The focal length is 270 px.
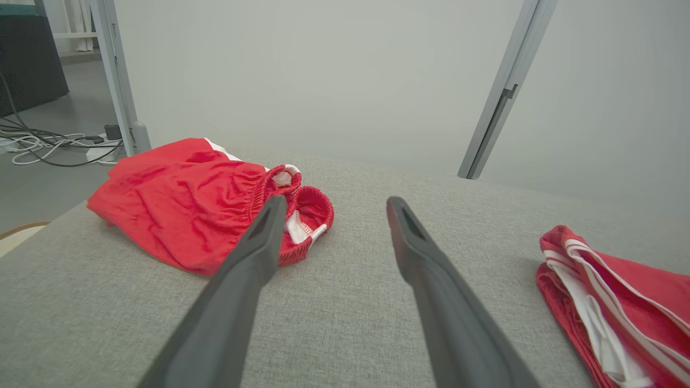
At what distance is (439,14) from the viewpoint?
0.576 m

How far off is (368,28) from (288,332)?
63.7 cm

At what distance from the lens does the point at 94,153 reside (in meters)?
1.052

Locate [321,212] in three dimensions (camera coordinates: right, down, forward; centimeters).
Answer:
(-2.5, 2.6, 27.4)

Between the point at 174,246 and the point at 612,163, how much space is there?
3.251 ft

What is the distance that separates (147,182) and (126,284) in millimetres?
111

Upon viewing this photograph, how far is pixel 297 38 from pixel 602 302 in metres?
0.700

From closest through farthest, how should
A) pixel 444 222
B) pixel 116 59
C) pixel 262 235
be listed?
1. pixel 262 235
2. pixel 444 222
3. pixel 116 59

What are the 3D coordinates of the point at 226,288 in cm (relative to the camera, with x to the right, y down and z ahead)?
(-3.0, 2.6, 6.6)

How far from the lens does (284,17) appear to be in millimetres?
613

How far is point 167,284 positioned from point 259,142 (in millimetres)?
621

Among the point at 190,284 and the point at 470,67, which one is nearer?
the point at 190,284

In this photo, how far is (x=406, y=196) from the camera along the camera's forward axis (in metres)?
0.362

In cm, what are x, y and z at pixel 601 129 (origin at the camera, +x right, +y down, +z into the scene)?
(65.3, -14.9, 65.1)

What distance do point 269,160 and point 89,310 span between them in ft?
0.932

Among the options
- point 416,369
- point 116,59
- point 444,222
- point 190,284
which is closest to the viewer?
point 416,369

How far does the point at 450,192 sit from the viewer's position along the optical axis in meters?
0.390

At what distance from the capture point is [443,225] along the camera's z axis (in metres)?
0.310

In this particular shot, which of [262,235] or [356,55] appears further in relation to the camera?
[356,55]

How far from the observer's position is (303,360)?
0.173 metres

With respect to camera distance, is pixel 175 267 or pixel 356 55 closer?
pixel 175 267

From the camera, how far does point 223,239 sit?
0.755ft

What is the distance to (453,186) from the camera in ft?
1.342
